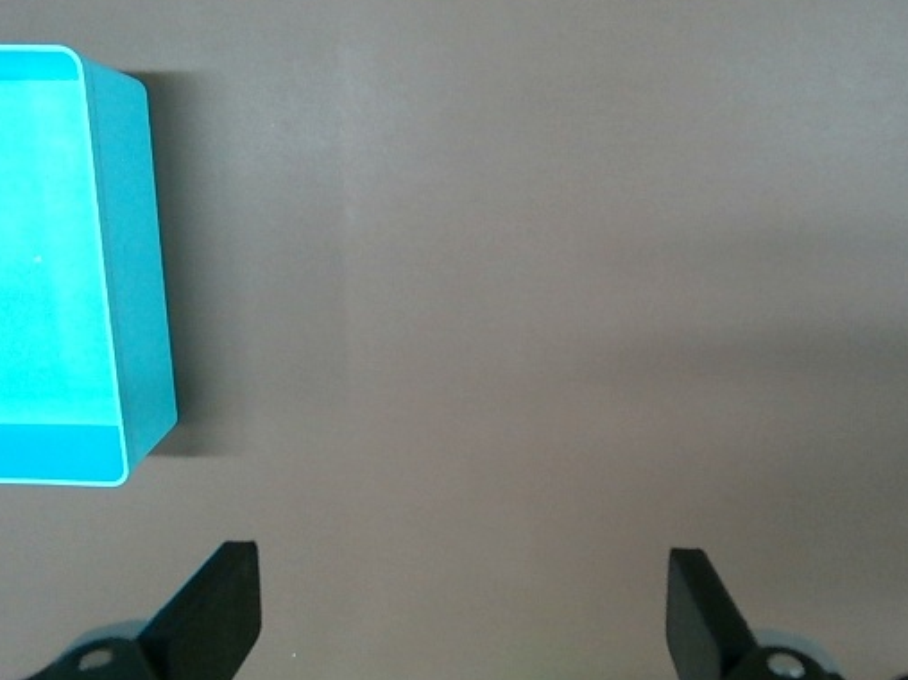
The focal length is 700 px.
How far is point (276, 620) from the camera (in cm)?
66.7
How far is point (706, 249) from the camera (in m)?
0.583
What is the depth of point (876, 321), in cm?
59.3
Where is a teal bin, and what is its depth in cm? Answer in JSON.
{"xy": [51, 362], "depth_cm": 61.6}
